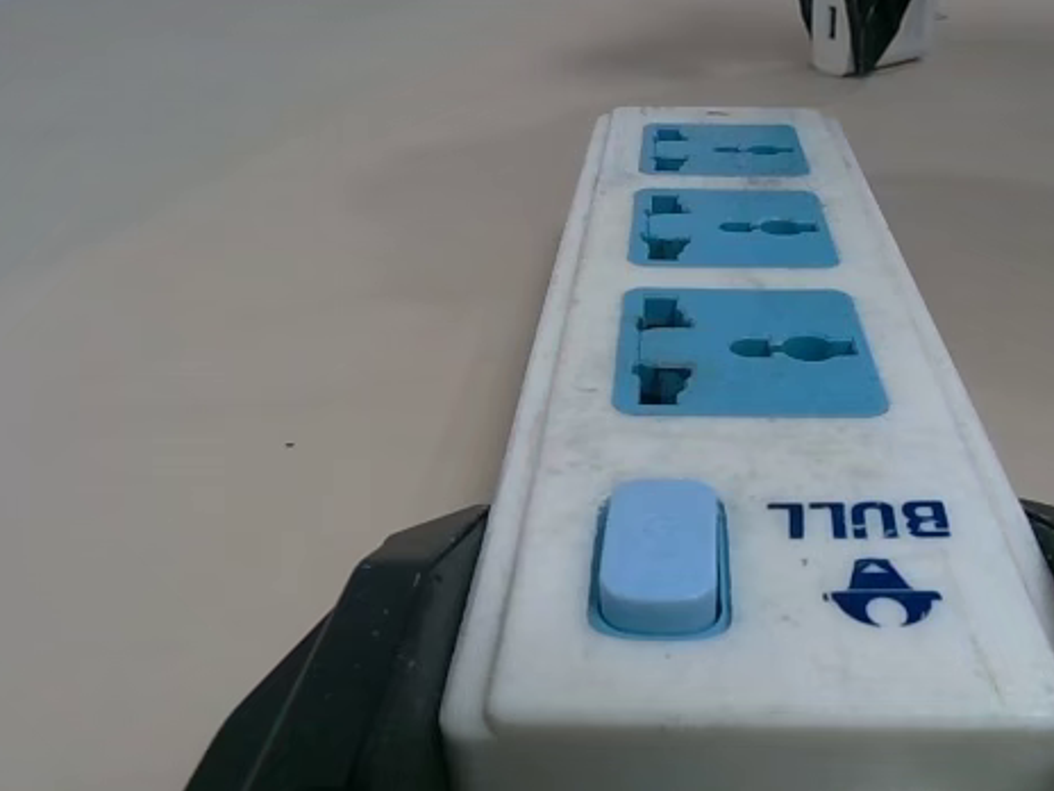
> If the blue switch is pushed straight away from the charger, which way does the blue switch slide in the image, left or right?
Left
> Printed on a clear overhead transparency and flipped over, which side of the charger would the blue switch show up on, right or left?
Right
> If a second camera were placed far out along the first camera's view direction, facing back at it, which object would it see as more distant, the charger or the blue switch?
The blue switch
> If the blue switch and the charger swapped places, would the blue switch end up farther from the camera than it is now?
Yes
